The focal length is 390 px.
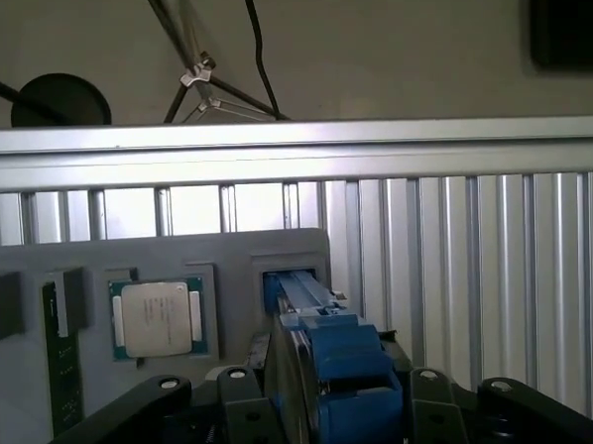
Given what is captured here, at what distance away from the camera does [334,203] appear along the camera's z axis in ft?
0.816

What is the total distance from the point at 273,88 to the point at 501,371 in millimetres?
954

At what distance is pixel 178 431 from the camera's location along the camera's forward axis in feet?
0.297

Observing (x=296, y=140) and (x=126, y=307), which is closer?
(x=126, y=307)

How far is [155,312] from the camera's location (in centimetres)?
21.8

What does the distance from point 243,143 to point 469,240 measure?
161 millimetres

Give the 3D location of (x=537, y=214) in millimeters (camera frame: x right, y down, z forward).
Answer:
(164, -5, 262)

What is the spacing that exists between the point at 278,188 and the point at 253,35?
37.51 inches

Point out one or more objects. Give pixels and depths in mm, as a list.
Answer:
- disk [347, 384]: 101 mm
- green memory stick [59, 367]: 209 mm
- square silver chip [159, 316]: 218 mm

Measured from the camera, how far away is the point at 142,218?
237 millimetres

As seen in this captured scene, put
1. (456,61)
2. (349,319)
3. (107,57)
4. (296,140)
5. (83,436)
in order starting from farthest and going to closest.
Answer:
1. (456,61)
2. (107,57)
3. (296,140)
4. (349,319)
5. (83,436)

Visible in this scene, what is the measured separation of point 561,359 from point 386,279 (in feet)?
0.450

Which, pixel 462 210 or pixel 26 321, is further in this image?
pixel 462 210

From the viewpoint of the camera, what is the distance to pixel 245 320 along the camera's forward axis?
0.236m

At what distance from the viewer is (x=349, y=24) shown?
108.2cm

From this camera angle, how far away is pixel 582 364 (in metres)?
0.267

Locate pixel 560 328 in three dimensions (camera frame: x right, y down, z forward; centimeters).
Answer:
(18.2, 7.3, 26.5)

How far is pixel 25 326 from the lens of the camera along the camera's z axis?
22.3 centimetres
